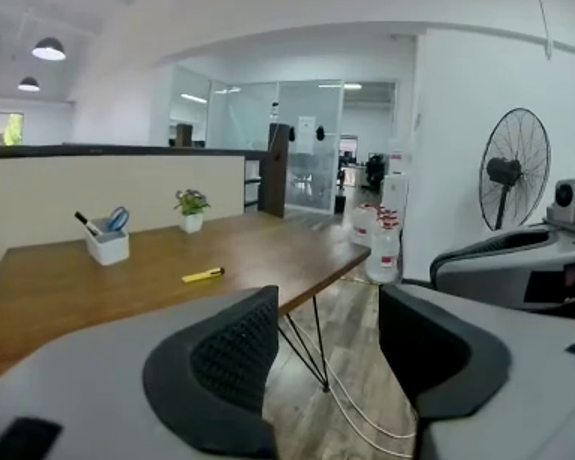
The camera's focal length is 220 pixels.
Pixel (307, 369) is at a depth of 4 feet.
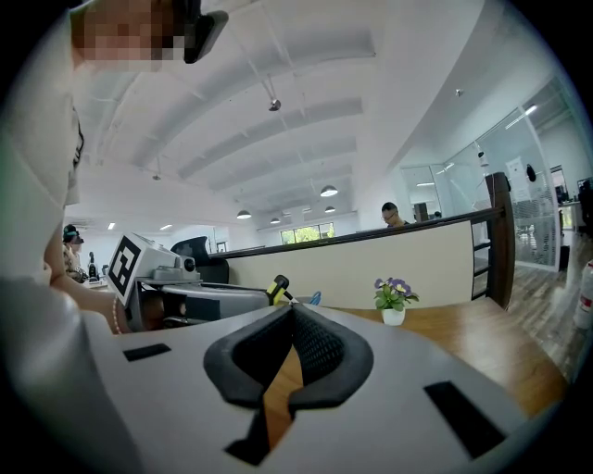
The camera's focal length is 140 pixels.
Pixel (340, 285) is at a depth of 2 feet.
